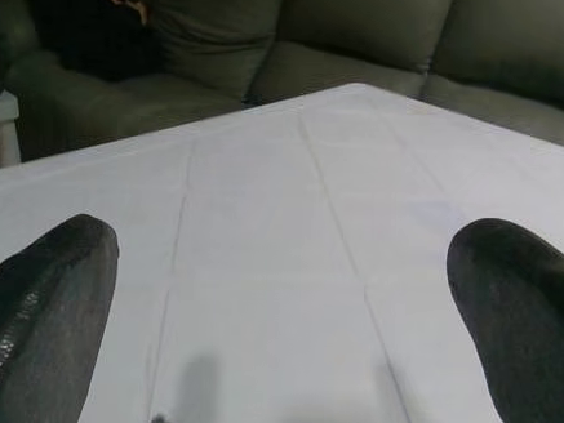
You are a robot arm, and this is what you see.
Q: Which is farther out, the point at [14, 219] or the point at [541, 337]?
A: The point at [14, 219].
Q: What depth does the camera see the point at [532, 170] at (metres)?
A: Approx. 0.564 meters.
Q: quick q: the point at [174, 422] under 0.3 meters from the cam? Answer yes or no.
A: Yes.
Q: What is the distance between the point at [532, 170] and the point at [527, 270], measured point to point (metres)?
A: Approx. 0.532 meters.
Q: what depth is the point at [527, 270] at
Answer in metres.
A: Approx. 0.083 meters.
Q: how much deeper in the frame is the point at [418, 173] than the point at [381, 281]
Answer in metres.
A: Approx. 0.175 meters.
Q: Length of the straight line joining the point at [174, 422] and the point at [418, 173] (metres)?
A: Approx. 0.358 meters.
